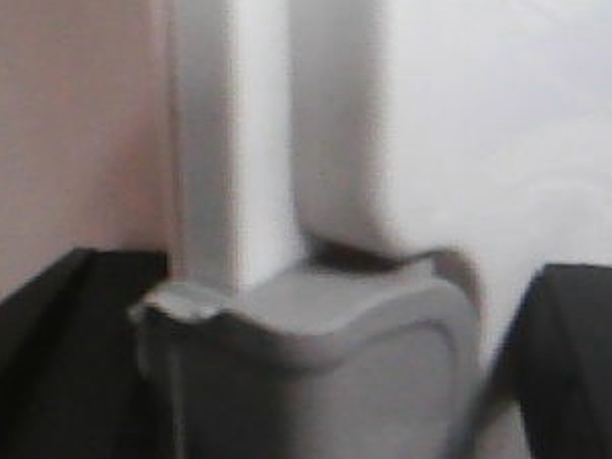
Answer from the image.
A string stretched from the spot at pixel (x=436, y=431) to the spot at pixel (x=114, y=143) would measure 4.4 centimeters.
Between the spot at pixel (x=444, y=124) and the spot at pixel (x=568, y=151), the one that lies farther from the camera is the spot at pixel (x=568, y=151).
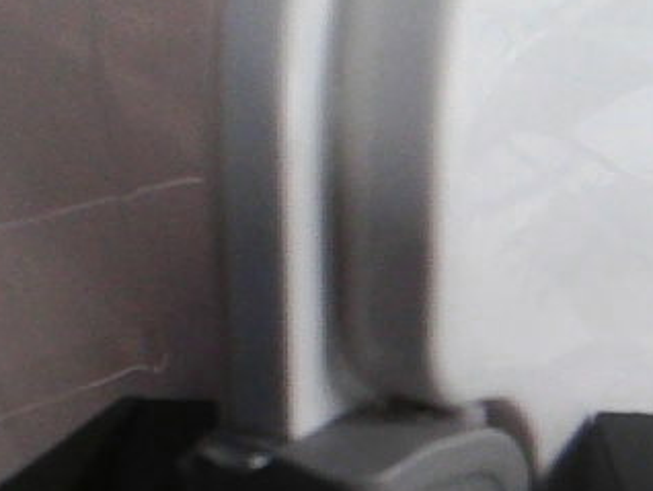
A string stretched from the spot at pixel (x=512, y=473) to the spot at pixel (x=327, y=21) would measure 5.0 centimeters.
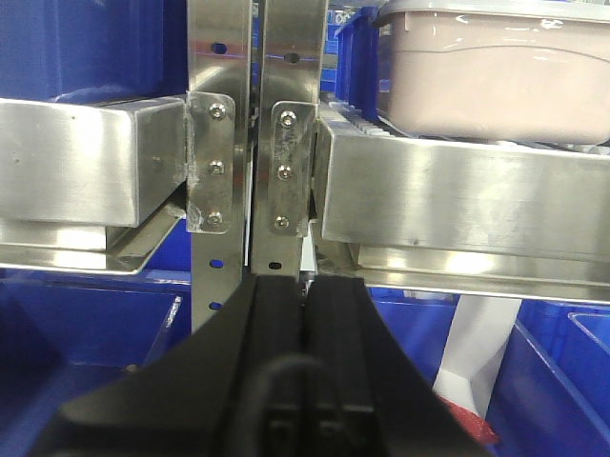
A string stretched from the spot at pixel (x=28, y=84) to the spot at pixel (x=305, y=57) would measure 19.7 centimeters.
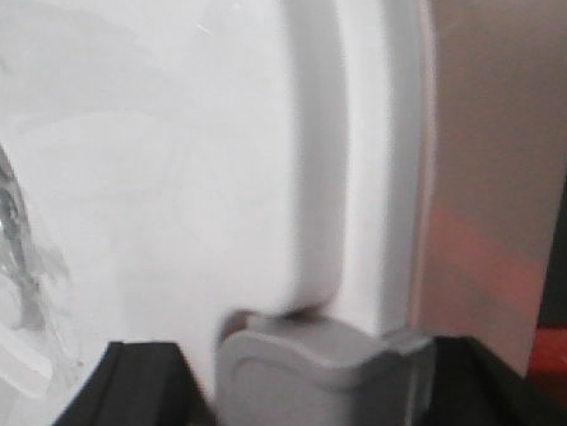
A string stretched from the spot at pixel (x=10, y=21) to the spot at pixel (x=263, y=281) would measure 6.6 centimeters.
